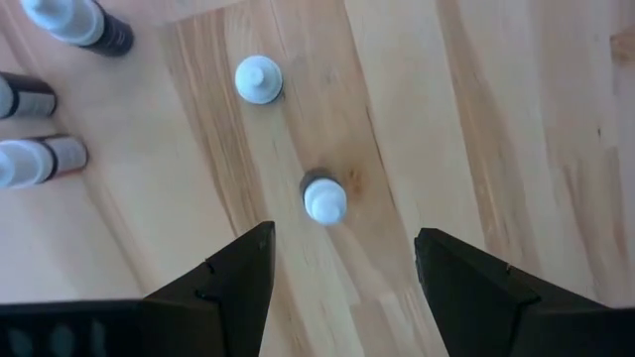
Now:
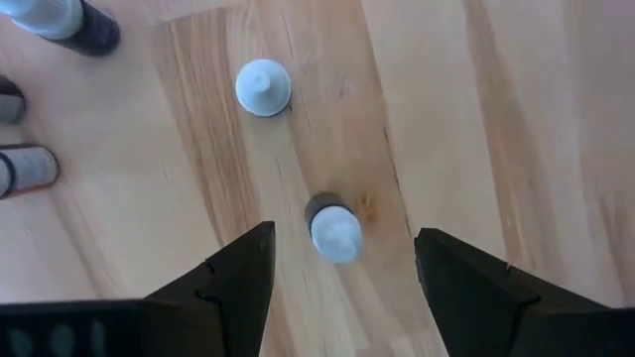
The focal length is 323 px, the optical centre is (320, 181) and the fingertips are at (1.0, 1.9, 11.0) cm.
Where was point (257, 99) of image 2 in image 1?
[253, 90]
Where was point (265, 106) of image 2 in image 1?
[261, 96]
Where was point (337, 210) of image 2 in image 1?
[326, 183]
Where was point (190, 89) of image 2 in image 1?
[195, 83]
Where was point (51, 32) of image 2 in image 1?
[79, 39]
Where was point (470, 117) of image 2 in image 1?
[444, 97]
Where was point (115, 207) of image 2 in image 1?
[137, 188]
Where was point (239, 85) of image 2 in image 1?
[238, 79]
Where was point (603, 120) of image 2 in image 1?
[565, 98]
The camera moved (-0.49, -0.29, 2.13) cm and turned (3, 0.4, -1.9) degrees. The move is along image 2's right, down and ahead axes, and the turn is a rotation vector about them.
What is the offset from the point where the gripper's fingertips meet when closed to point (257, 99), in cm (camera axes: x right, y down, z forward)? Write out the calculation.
Same point in image 1: (253, 90)
Lens distortion: small
Without the rotation = (253, 90) rotated by (-3, -0.4, 1.9) degrees = (254, 106)
Parallax in y = 106 - 99 = 7 px, too small to triangulate
Depth ≈ 9.4 cm
Right of the camera = (x - centre x) × depth / focal length = (257 - 320) × 9.4 / 323 = -1.8 cm
Down from the camera = (y - centre y) × depth / focal length = (99 - 181) × 9.4 / 323 = -2.4 cm
Offset = (right, down, depth) - fingertips = (-1.8, -2.4, 9.4) - (1.0, 1.9, 11.0) = (-2.8, -4.3, -1.6) cm
Would closing now pinch that exact spot? no
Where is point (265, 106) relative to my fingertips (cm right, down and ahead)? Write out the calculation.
Same point in image 1: (261, 96)
Lens distortion: small
Without the rotation = (261, 96) rotated by (-3, -0.4, 1.9) degrees = (262, 112)
Parallax in y = 112 - 106 = 6 px, too small to triangulate
Depth ≈ 9.7 cm
Right of the camera = (x - centre x) × depth / focal length = (265 - 320) × 9.7 / 323 = -1.7 cm
Down from the camera = (y - centre y) × depth / focal length = (106 - 181) × 9.7 / 323 = -2.3 cm
Offset = (right, down, depth) - fingertips = (-1.7, -2.3, 9.7) - (1.0, 1.9, 11.0) = (-2.7, -4.2, -1.3) cm
Would closing now pinch that exact spot? no
